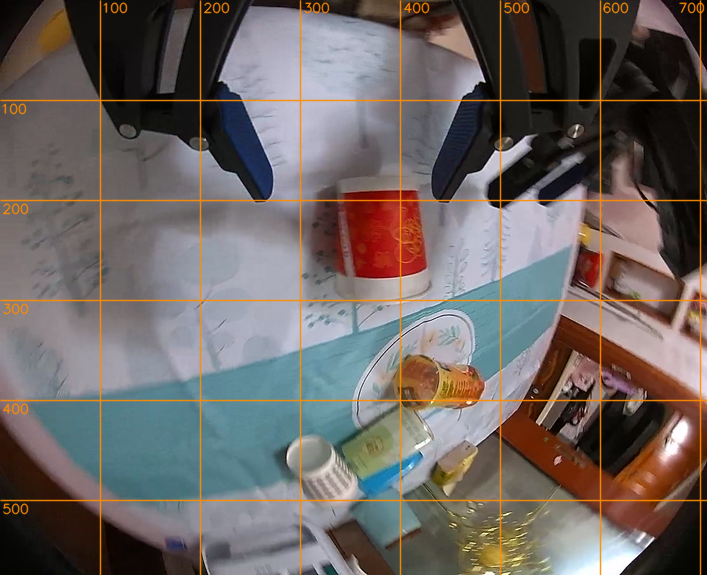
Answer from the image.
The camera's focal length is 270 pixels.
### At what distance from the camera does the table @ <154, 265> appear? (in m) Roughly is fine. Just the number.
0.15

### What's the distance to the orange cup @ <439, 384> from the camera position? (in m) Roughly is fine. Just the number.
0.25

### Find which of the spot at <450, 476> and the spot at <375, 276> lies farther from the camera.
spot at <450, 476>

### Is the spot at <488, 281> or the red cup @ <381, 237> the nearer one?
red cup @ <381, 237>

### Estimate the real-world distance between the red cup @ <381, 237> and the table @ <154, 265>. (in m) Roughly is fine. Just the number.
0.15

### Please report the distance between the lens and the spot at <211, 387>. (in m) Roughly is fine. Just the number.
0.19

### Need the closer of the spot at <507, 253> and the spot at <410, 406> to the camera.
spot at <410, 406>

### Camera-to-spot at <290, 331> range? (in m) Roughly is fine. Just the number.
0.21

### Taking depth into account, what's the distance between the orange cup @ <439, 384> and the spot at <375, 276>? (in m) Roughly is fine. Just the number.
0.16

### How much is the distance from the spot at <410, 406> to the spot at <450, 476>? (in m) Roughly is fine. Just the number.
0.45

